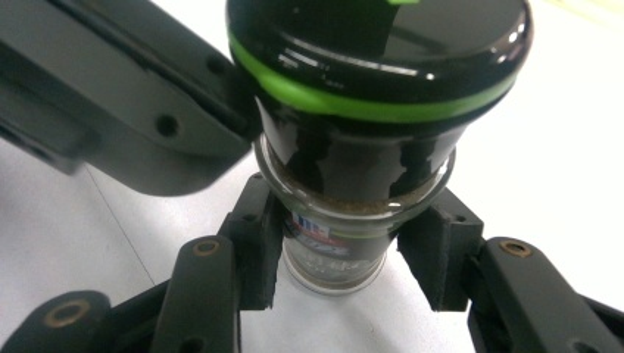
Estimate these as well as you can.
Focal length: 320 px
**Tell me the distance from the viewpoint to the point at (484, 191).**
14.8cm

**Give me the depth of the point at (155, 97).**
4.2cm

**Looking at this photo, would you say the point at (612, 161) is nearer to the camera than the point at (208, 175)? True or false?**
false

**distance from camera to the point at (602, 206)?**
14.4cm

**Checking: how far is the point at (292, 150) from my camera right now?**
4.5cm

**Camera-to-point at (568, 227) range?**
13.9cm

